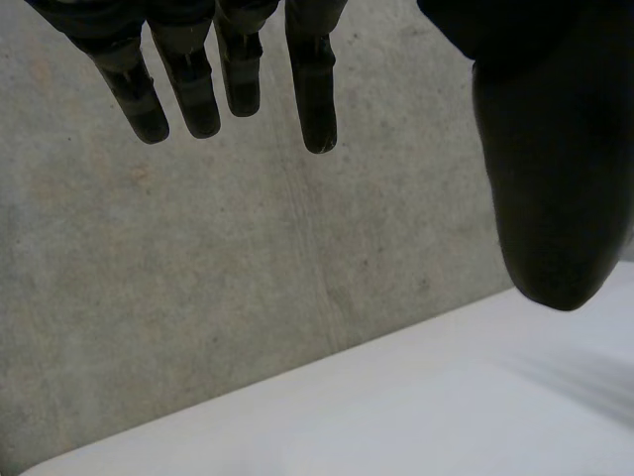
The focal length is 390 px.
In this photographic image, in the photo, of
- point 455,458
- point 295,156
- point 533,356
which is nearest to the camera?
point 455,458

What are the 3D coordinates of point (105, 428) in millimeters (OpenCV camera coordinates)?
(-355, 313, 643)

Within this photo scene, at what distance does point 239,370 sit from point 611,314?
661 mm

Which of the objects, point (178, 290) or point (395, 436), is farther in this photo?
point (178, 290)

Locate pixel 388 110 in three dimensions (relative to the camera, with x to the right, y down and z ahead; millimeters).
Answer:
(139, -256, 759)

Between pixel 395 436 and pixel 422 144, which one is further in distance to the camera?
pixel 422 144

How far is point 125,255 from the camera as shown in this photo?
641 mm

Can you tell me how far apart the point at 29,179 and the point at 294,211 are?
1.394 ft

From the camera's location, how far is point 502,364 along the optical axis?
57.9 cm

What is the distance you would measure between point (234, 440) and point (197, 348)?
0.611 ft

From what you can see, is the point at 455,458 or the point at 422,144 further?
the point at 422,144

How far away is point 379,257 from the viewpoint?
767 mm

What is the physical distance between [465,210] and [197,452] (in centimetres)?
65.9

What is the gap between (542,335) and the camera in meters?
0.638

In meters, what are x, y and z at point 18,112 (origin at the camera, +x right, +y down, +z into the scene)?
(-0.459, -0.197, 0.590)

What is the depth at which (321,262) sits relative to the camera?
2.413 feet

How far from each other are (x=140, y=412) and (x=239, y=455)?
245 millimetres

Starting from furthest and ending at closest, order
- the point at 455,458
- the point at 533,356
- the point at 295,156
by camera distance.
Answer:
the point at 295,156, the point at 533,356, the point at 455,458

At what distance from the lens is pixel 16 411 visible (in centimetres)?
60.8

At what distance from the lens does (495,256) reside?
0.842 m

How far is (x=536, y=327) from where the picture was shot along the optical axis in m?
0.667

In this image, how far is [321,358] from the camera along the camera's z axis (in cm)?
74.2

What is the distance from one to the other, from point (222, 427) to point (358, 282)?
347 millimetres
